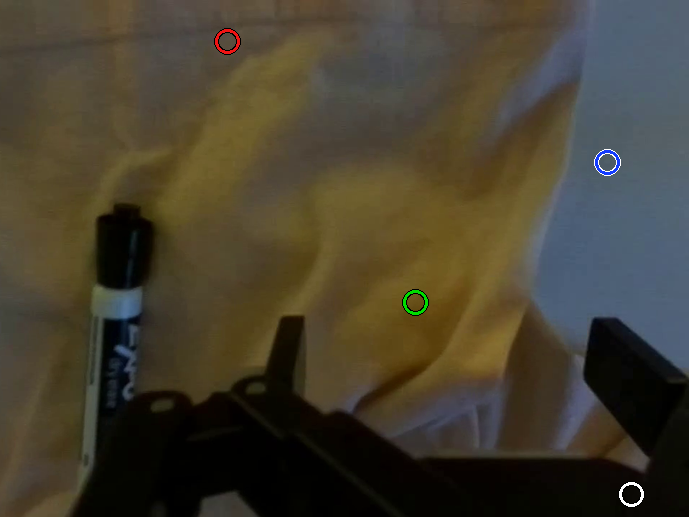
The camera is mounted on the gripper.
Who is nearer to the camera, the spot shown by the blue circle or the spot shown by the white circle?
spot shown by the white circle
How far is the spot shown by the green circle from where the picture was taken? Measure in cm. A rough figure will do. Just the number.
18
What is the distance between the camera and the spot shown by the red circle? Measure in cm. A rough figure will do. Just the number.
17
